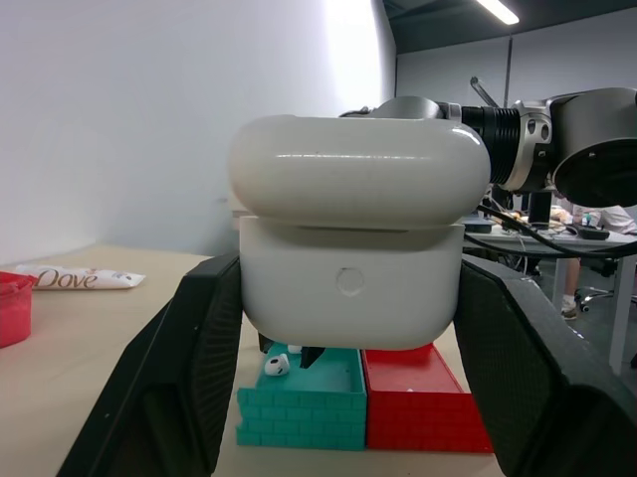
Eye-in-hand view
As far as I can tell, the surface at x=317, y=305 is 3 inches from the camera.
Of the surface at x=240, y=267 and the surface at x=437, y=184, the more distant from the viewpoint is the surface at x=240, y=267.
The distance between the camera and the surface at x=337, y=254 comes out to 3 inches.
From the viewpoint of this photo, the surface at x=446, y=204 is 3 inches away.
